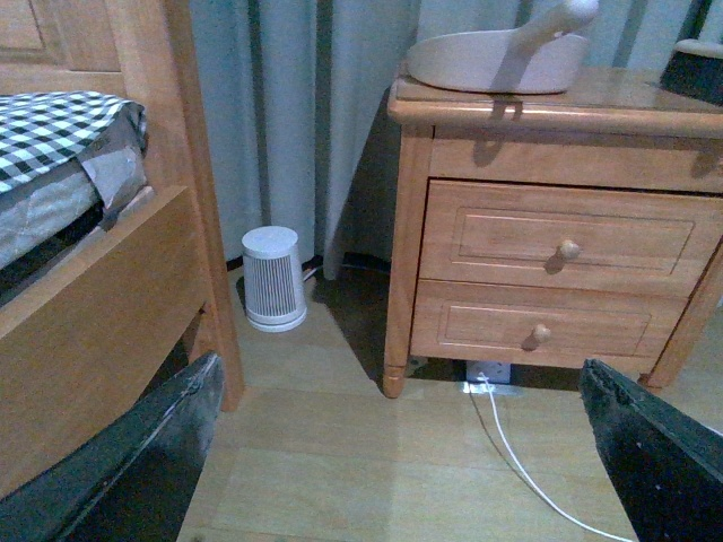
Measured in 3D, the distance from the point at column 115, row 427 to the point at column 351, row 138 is 83.5 cm.
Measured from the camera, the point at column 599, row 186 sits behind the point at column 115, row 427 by 46.9 cm.
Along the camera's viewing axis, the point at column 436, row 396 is 77.8 cm out.
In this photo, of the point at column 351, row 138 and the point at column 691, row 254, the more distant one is the point at column 351, row 138.
